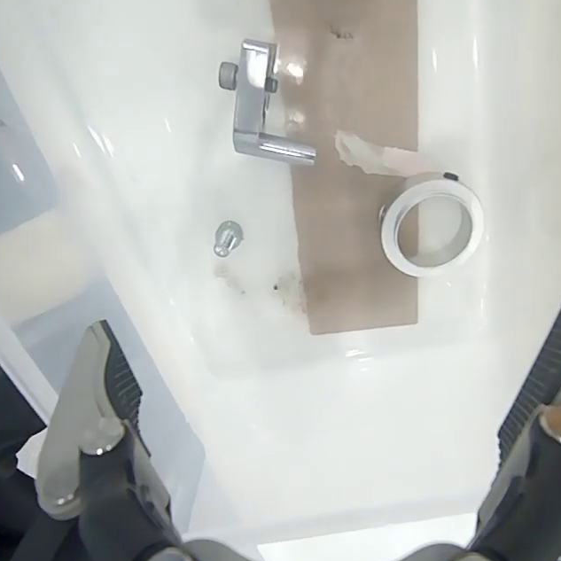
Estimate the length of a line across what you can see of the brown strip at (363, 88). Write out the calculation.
Actual size ≈ 5.9 cm
Endpoints: (280, 91), (418, 87)
Apparent size = √((418 - 280)² + (91 - 87)²) = 138 px
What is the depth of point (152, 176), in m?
0.191
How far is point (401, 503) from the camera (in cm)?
33.1
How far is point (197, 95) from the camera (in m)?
0.176
